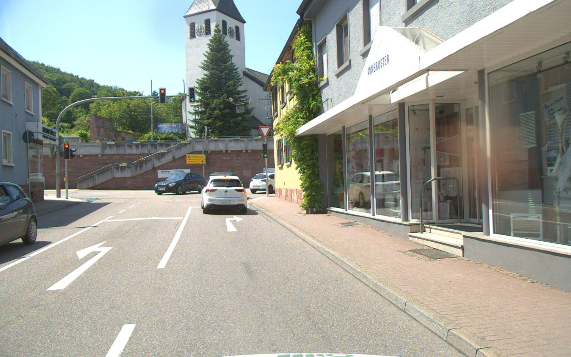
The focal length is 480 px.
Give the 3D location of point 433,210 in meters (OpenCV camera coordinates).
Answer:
(3.05, 0.70, 10.23)

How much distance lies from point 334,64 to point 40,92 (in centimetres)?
1964

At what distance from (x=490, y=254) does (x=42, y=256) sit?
26.6ft

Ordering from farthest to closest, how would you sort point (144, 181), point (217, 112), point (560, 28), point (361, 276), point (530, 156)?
point (217, 112) > point (144, 181) > point (530, 156) > point (361, 276) > point (560, 28)

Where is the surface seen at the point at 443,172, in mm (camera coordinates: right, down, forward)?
(3330, -59, 10398)

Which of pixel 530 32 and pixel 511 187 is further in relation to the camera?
pixel 511 187

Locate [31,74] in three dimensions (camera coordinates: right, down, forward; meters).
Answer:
(-13.18, -4.92, 24.50)

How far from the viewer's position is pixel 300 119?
633 inches

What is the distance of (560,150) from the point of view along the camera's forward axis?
21.2 feet

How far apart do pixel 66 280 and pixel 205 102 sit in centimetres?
5310

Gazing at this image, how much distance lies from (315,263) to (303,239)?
2.99 m

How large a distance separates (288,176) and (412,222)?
48.7 feet

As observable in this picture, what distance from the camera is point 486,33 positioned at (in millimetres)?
5544

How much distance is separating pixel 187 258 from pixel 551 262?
5.83 m

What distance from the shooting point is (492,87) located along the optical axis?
7795mm

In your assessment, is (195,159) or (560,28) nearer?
(560,28)

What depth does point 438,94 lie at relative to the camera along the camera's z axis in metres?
9.51

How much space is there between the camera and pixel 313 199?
16.3 metres

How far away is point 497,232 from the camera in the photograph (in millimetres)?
7210

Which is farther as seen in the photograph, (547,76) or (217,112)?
(217,112)

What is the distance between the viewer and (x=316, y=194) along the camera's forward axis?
1628 cm

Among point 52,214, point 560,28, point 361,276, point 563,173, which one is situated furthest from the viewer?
point 52,214

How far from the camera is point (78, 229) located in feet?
46.6
